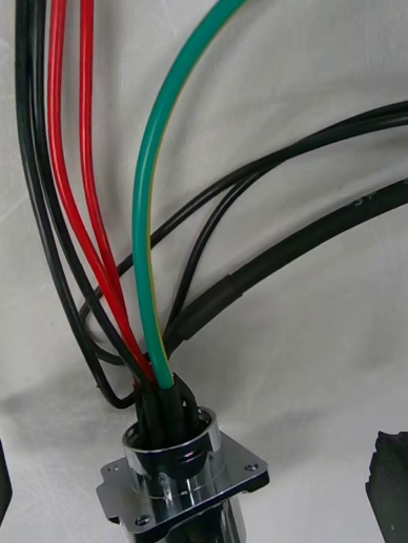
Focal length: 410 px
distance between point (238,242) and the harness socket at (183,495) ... 5 centimeters
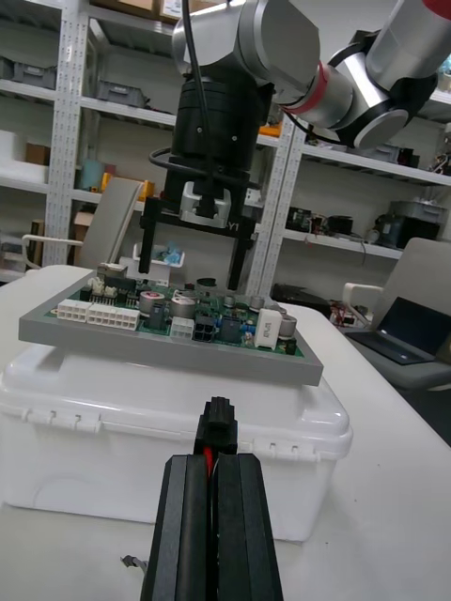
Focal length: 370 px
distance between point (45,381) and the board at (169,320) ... 9 centimeters
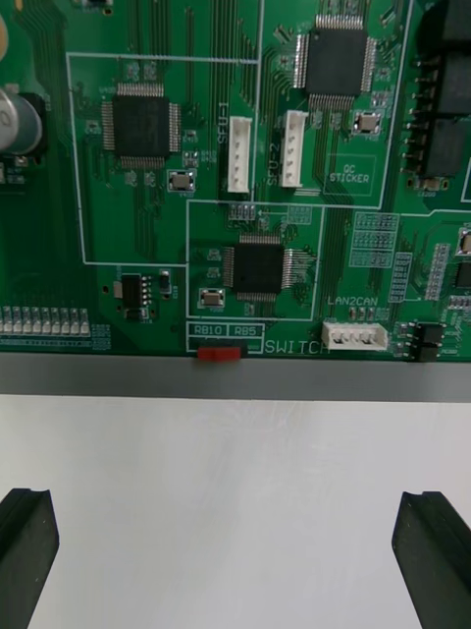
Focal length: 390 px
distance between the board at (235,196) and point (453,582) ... 8 centimeters
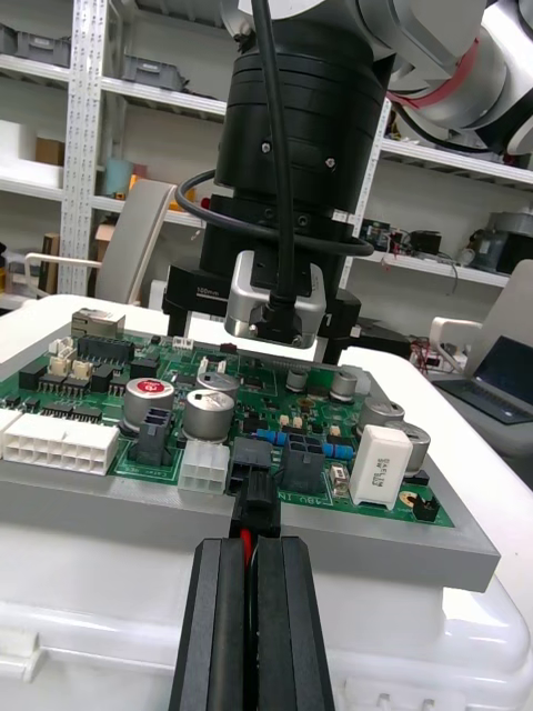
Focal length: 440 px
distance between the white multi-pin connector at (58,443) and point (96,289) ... 126 centimeters
